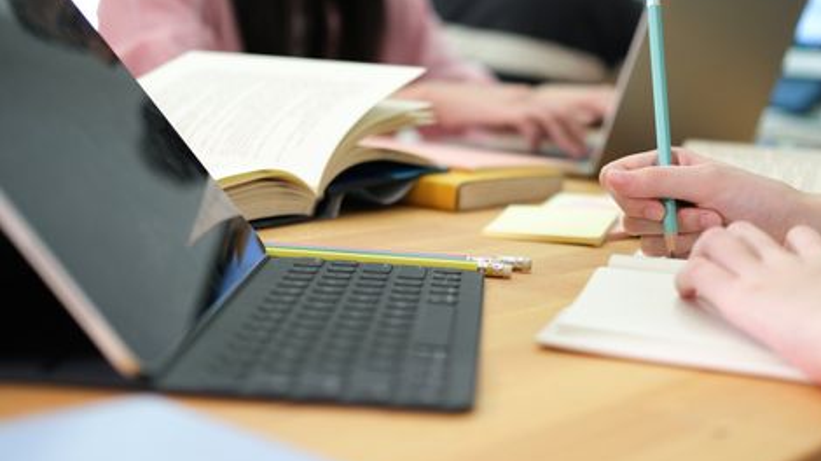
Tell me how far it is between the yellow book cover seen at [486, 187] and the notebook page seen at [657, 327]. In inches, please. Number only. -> 16.8
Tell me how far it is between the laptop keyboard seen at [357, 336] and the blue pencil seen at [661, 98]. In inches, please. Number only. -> 12.0
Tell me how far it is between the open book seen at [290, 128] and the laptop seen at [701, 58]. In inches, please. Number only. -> 17.0
